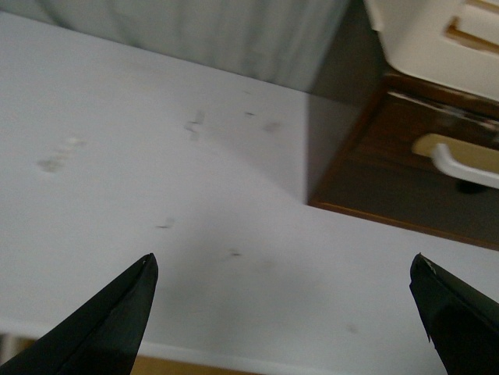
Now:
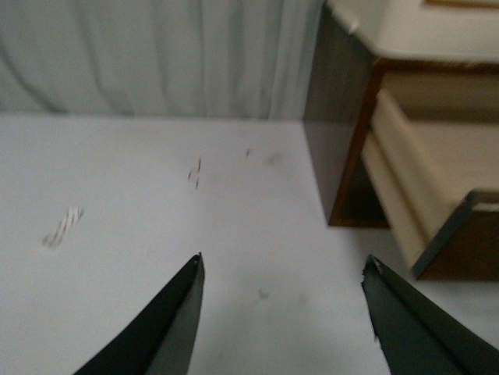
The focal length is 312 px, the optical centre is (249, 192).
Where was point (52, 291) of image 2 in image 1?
[45, 213]
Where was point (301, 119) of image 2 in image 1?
[308, 92]
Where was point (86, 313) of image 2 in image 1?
[75, 239]
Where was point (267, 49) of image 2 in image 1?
[292, 13]
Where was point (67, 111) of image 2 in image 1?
[74, 27]
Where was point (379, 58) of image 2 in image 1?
[391, 68]
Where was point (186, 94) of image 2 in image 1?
[200, 39]
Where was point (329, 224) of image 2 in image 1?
[309, 202]
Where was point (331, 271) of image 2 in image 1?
[299, 245]
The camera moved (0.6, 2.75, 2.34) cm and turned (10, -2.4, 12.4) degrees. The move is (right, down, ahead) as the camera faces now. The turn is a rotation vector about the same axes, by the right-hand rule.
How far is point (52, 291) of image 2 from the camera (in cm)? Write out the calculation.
Match in image 1: (45, 213)
Lens distortion: small
With the camera's turn undone = (45, 213) rotated by (-10, 2.4, -12.4) degrees = (71, 310)
Parallax in x = 71 − 52 = 19 px
Pixels from centre = 71 − 249 = -178 px
Depth = (focal length × move right − pixels from centre × move ahead) / parallax = (312 × 0.6 − (-178) × 2.34) / 19 = (187.2 − (-416.52)) / 19 = 603.72 / 19 = 31.8 cm
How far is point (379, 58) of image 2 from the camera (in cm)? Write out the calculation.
Match in image 1: (391, 68)
Lens distortion: small
With the camera's turn undone = (391, 68) rotated by (-10, 2.4, -12.4) degrees = (375, 98)
Parallax in y = 98 − 58 = 40 px
Pixels from centre = 98 − 192 = -94 px
Depth = (focal length × move down − pixels from centre × move ahead) / parallax = (312 × 2.75 − (-94) × 2.34) / 40 = (858 − (-219.96)) / 40 = 1077.96 / 40 = 26.9 cm
